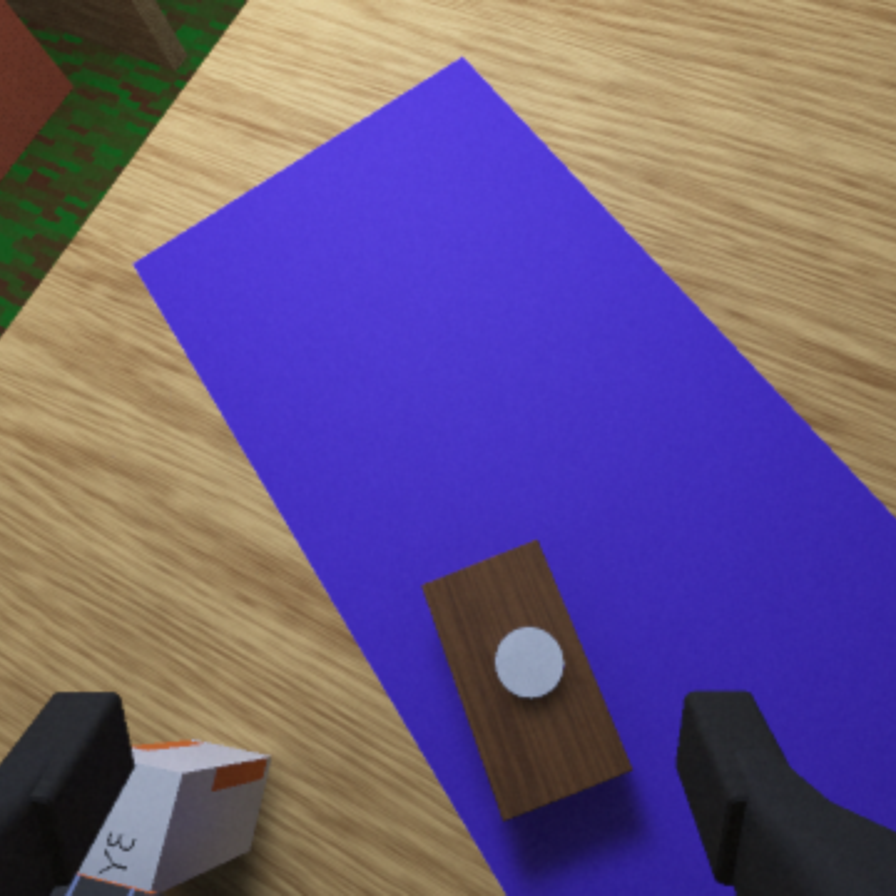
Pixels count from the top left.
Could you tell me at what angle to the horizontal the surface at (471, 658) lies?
0 degrees.

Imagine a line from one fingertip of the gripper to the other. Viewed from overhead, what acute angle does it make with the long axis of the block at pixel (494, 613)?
70 degrees.

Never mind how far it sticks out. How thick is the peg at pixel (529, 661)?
2.8 cm.

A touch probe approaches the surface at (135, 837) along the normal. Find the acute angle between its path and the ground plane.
90 degrees.

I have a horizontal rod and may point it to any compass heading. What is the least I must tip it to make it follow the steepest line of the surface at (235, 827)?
90 degrees.

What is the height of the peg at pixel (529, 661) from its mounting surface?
0.6 cm.

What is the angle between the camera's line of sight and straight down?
21 degrees.

